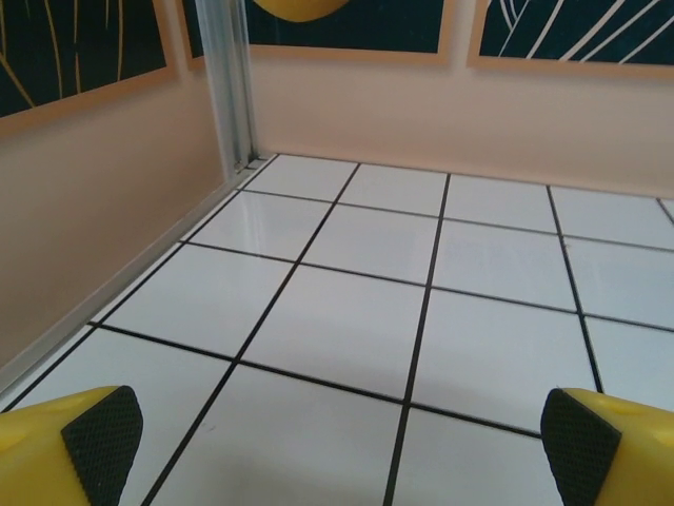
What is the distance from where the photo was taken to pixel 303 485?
0.183 metres

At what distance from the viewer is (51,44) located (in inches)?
11.45

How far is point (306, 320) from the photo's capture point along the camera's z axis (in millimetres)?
268

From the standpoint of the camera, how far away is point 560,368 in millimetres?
236

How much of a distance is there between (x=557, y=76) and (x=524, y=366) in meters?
0.313

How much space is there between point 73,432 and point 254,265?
9.74 inches

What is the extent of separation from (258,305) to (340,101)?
298mm

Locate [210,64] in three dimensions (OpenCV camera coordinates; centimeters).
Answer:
(-13.7, -20.9, 45.4)

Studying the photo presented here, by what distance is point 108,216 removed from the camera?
34.6 centimetres

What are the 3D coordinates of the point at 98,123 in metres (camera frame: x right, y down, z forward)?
(-0.190, -0.105, 0.331)

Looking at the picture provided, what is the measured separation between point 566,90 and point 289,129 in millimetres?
306

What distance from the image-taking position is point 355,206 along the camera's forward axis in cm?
39.5

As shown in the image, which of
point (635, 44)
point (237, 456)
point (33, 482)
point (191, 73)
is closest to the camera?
point (33, 482)

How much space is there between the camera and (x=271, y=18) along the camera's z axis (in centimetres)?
45.8

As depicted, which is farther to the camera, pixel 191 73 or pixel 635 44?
pixel 191 73

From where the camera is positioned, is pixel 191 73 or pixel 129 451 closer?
pixel 129 451

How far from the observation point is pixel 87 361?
241 millimetres
